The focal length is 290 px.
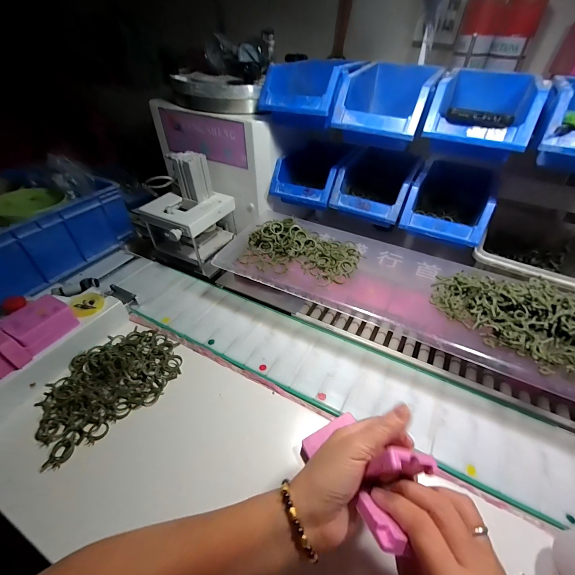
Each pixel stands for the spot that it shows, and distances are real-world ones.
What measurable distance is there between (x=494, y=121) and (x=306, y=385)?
405 millimetres

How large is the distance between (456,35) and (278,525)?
0.85m

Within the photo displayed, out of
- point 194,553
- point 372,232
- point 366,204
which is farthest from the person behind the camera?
point 372,232

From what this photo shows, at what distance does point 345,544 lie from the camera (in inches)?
10.71

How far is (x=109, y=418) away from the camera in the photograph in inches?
14.83

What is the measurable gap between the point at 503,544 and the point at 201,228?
23.20 inches

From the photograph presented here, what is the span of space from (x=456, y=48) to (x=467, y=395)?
658 mm

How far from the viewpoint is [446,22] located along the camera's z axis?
593 millimetres

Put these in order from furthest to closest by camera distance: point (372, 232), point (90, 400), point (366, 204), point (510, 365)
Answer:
point (372, 232), point (366, 204), point (90, 400), point (510, 365)

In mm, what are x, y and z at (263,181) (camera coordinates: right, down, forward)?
(-43, -199, 571)

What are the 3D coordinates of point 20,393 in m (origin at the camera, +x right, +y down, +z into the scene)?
(-0.340, 0.136, 0.387)

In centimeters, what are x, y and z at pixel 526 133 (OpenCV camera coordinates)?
(28.3, -18.2, 34.4)

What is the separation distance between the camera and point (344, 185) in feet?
1.72

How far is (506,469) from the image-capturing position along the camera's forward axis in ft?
1.04

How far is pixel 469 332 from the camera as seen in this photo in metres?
0.35

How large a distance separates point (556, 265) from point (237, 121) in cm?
59.4

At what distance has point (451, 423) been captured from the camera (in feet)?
1.17

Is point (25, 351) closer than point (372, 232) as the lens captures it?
Yes

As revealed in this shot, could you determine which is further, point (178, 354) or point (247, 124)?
point (247, 124)

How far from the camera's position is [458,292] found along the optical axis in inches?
14.87

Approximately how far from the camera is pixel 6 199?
1.816ft

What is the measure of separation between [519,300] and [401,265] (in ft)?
0.51

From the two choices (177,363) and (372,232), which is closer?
(177,363)
